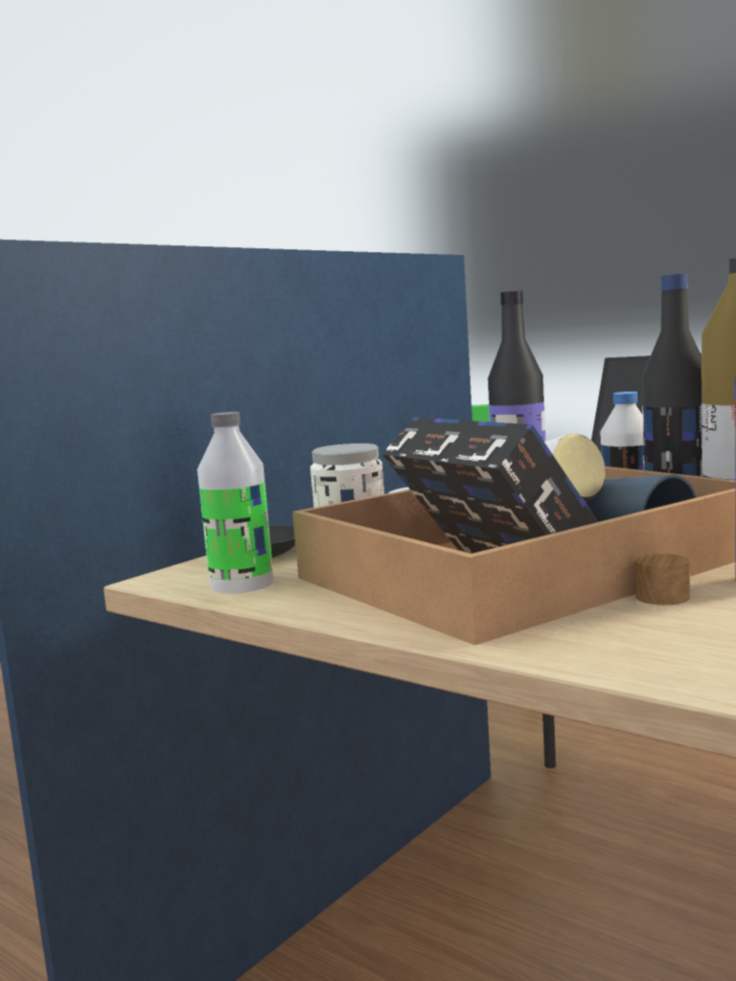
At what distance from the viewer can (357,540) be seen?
2.877ft

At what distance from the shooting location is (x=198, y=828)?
56.97 inches

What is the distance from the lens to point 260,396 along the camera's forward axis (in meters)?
1.50

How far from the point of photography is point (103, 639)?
4.226 ft

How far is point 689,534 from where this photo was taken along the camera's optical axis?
88.7 centimetres

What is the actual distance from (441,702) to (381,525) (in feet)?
3.38

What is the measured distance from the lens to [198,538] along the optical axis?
4.641 ft

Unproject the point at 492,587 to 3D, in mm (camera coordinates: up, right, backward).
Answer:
(-81, 103, -750)

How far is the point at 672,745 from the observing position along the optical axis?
2.24 m

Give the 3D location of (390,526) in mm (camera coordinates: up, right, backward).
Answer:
(-42, 26, -1046)

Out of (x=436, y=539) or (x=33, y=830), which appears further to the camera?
(x=33, y=830)

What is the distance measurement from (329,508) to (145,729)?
57.2cm

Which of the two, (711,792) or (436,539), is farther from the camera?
(711,792)

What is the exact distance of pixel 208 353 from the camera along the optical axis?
1409 millimetres

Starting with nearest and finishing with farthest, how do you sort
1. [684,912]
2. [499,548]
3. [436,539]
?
[499,548] → [436,539] → [684,912]

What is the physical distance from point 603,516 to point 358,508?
267 mm

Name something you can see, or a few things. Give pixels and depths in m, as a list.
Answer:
- box [486, 481]: 0.864 m

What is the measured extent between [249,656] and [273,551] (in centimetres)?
49.6
